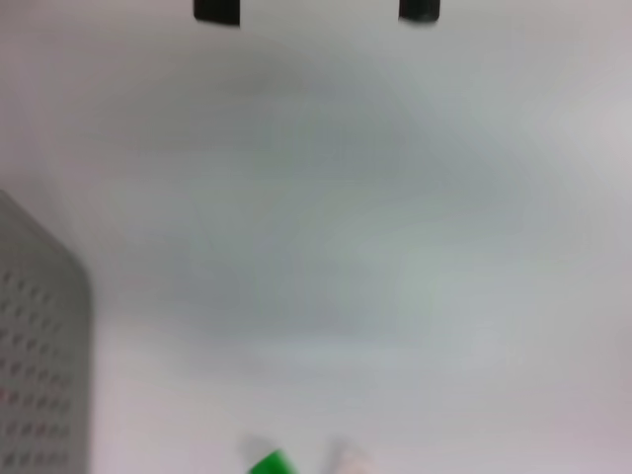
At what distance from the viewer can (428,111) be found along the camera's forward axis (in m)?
0.340

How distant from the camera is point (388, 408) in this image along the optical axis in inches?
11.14

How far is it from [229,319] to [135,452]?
0.074 metres

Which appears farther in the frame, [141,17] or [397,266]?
[141,17]

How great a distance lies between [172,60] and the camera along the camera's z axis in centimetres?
35.9

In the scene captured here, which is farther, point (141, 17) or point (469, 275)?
point (141, 17)

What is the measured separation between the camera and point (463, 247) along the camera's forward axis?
31.0cm

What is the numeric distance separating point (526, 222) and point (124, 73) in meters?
0.242

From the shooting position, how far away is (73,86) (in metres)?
0.354

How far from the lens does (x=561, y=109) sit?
33.7 centimetres

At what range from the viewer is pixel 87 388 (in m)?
0.279

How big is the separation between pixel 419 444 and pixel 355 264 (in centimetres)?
9.1

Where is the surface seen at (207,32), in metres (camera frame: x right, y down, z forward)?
(-0.062, -0.126, 0.365)

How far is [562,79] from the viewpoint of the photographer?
344 millimetres

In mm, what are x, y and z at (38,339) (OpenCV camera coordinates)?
(-103, 37, 231)

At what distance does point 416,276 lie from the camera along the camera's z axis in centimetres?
30.5

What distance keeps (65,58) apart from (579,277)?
1.024 ft

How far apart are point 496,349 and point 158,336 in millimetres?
165

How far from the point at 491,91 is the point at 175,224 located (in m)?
0.191

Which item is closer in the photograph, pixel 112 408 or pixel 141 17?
pixel 112 408

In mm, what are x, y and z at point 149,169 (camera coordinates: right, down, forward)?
(-88, -40, 333)
